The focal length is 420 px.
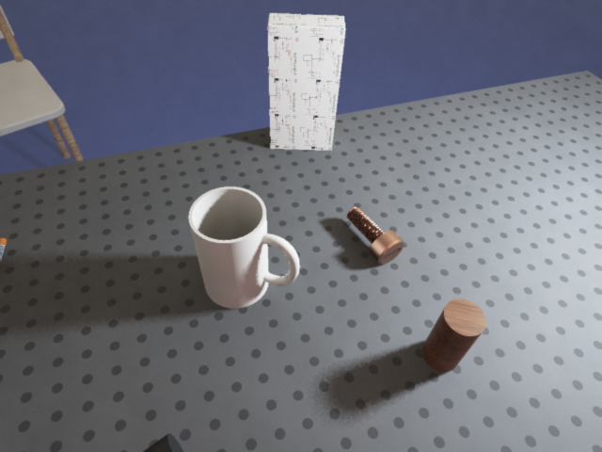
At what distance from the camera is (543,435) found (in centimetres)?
37.6

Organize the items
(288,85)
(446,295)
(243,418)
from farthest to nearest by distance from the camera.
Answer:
(288,85) > (446,295) > (243,418)

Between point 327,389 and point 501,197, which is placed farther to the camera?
point 501,197

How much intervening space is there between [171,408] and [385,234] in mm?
280

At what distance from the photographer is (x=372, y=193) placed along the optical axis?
1.882ft

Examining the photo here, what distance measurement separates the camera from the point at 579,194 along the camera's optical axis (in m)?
0.59

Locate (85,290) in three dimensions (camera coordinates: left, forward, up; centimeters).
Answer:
(23.4, 45.7, -7.0)

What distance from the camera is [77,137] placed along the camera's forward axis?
2.01m

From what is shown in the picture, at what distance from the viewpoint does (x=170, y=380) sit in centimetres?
39.6

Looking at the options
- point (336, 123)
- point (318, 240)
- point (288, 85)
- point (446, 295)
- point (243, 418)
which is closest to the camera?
point (243, 418)

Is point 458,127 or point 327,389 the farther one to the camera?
point 458,127

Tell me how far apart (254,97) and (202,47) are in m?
0.66

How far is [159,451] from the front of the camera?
0.746 feet

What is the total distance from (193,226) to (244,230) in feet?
0.28

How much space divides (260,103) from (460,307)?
2.06 metres

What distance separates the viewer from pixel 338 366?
41.1cm

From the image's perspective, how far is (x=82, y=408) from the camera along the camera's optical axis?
1.238 feet

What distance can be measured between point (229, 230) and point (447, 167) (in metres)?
0.34

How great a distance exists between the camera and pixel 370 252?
19.24 inches

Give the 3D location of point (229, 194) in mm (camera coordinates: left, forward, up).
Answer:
(70, 416, 31)

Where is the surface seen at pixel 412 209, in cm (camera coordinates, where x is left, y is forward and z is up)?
(-14.7, 55.6, 2.2)

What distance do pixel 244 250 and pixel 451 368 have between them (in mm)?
231

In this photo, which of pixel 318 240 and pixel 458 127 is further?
pixel 458 127
